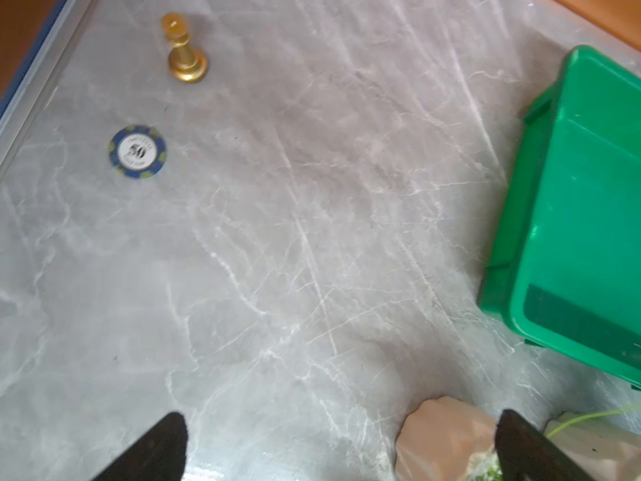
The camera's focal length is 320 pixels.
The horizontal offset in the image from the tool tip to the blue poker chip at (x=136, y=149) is 16.3 cm left.
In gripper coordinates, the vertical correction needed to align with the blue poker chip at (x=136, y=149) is 4.0 cm up.
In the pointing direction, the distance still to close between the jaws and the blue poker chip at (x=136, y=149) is 19.6 cm.
